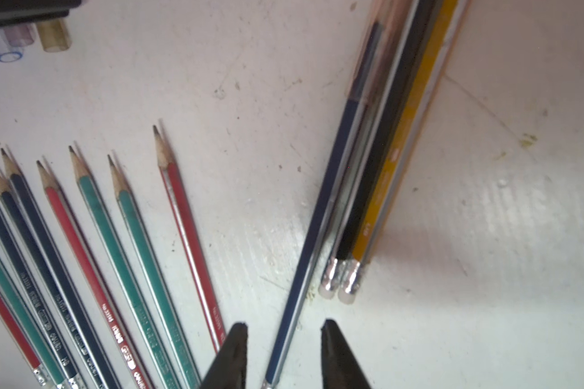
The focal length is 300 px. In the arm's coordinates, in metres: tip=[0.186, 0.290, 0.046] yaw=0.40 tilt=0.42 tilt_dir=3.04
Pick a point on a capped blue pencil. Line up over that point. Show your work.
Capped blue pencil: at (317, 224)
Spot straight below the gripper: (319, 275)
Error right in the image ≈ -0.001 m
Error up in the image ≈ 0.022 m
Image right, in the arm's axes = (cos(yaw), sin(yaw)) = (cos(0.40), sin(0.40)) = (0.921, 0.389)
Image up, in the arm's axes = (-sin(yaw), cos(yaw)) = (-0.389, 0.921)
Move = error right * image right + error up * image up = -0.001 * (0.921, 0.389) + 0.022 * (-0.389, 0.921) = (-0.009, 0.020) m
Target = tip + move = (0.186, 0.290) + (-0.009, 0.020) = (0.177, 0.310) m
Distance to move = sqrt((-0.009)^2 + 0.020^2) = 0.022 m
Lined up before moving (within 0.02 m)? 0.022 >= 0.02, so no
